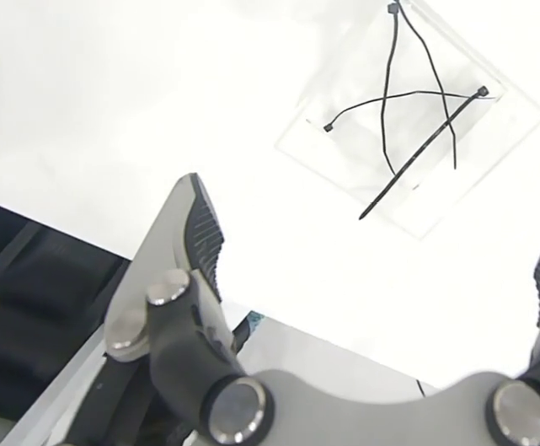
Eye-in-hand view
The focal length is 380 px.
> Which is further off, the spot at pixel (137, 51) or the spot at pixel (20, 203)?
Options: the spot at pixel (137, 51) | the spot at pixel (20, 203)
the spot at pixel (20, 203)
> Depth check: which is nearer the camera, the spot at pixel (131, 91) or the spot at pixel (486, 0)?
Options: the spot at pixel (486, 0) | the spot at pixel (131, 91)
the spot at pixel (486, 0)
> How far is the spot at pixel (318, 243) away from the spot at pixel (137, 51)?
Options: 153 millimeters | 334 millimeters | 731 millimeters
153 millimeters
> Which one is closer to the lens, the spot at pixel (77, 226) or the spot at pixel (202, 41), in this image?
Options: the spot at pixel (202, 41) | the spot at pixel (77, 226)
the spot at pixel (202, 41)
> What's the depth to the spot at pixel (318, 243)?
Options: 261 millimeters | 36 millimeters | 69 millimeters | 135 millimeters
261 millimeters
